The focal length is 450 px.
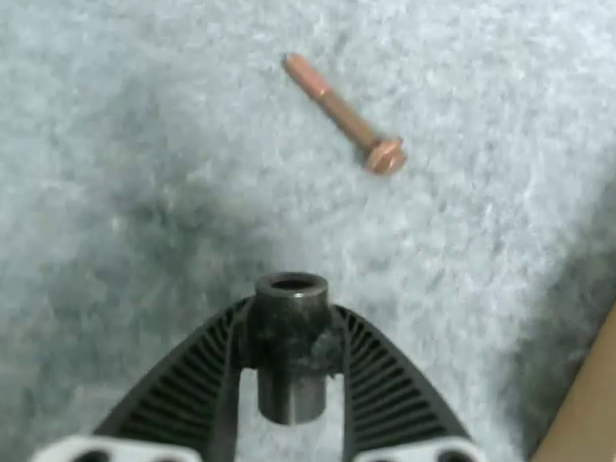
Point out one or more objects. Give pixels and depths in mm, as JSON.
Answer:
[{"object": "box", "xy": [588, 408], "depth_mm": 151}, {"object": "copper bolt", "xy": [344, 113], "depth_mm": 198}, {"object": "black sleeve", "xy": [292, 352], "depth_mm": 107}]

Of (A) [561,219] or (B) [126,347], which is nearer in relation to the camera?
(B) [126,347]

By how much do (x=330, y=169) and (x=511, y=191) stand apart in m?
0.082

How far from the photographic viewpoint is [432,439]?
0.262 ft

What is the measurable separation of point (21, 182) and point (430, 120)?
179mm

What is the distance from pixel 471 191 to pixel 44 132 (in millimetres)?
186

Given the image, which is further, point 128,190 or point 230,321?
point 128,190

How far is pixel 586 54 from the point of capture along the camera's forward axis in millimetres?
232

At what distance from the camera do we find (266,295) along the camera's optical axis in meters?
0.109

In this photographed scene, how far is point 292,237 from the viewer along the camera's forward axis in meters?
0.185

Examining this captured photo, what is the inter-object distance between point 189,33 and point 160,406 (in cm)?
18.5

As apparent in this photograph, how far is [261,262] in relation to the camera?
18.0 cm

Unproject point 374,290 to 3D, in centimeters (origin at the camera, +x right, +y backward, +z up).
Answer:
(2.7, -18.0, -2.4)

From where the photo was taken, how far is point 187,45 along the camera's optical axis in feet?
0.700

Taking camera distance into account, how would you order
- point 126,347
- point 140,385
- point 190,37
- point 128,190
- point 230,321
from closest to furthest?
point 140,385 < point 230,321 < point 126,347 < point 128,190 < point 190,37

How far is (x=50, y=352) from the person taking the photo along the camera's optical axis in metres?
0.164

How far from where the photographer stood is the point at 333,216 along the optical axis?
19.0cm

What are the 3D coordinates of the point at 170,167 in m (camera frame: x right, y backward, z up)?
(-0.058, -0.192, 0.027)
